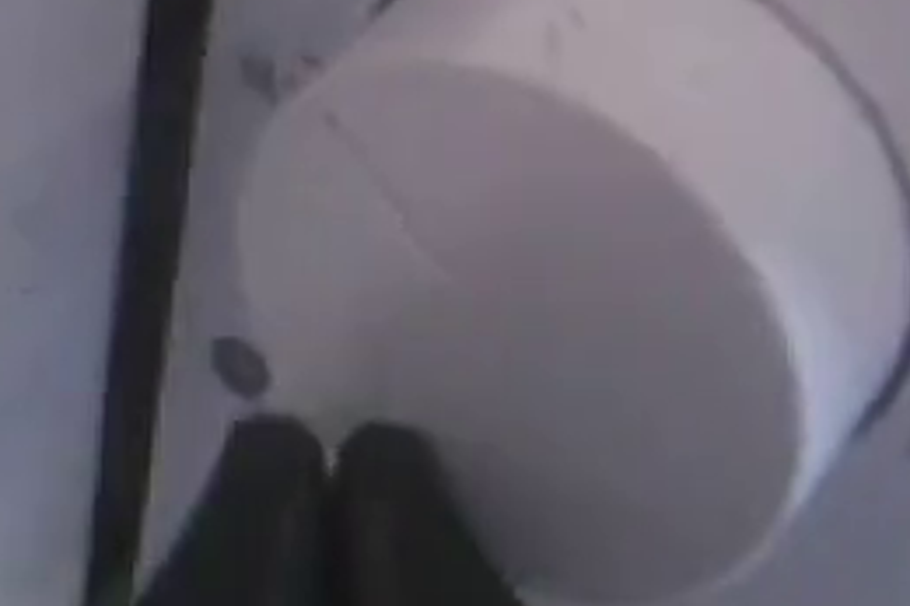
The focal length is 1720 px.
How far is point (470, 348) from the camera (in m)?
0.11
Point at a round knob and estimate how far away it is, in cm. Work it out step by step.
Position in the image: (579, 327)
Edges: (324, 71), (849, 433)
Size in pixels = √((849 - 324)² + (433 - 71)²) = 638 px
Real size ≈ 3.7 cm
Distance from the camera = focal length × real size / size in pixels = 1720 × 3.7 / 638 = 10.0 cm
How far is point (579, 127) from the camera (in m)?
0.10
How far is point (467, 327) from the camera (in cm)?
10.7
